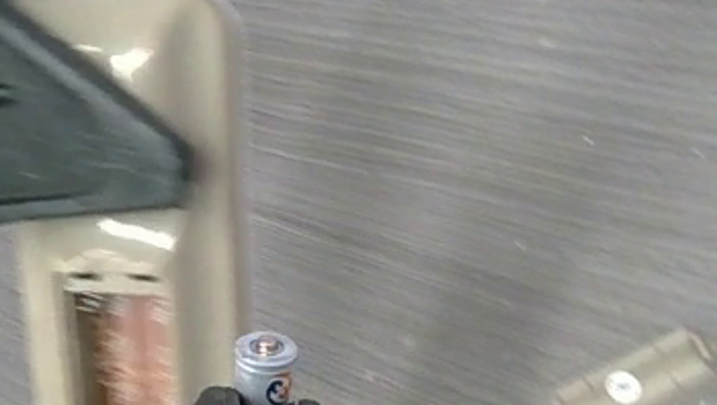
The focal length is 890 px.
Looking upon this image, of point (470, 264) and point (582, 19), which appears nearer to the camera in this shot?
point (470, 264)

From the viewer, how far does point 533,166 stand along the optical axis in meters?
0.397

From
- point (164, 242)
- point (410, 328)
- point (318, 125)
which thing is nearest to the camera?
point (164, 242)

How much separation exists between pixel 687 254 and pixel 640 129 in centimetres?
5.9

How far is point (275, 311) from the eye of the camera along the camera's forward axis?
42.4 cm

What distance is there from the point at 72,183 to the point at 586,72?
0.289 metres

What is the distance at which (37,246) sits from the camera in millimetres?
178

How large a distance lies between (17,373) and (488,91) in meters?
0.296

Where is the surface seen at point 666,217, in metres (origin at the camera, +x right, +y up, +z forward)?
(0.121, -0.007, 0.365)

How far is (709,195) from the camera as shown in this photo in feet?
1.186

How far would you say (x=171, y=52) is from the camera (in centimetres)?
16.9

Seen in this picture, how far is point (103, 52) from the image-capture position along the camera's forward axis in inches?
6.64

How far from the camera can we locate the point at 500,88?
42.0 cm

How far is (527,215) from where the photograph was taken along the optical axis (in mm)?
389

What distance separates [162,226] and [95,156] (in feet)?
0.065

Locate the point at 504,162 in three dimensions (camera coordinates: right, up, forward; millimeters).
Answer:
(64, 16, 405)

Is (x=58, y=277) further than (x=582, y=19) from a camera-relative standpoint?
No

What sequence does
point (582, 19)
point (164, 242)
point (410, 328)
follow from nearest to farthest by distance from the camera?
point (164, 242)
point (410, 328)
point (582, 19)

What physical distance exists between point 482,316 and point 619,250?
0.061 m

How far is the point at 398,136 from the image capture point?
433 mm

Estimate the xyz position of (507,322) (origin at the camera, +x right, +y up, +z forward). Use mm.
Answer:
(61, -51, 374)

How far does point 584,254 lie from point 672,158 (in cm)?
5.2

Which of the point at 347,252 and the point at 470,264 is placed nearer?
the point at 470,264
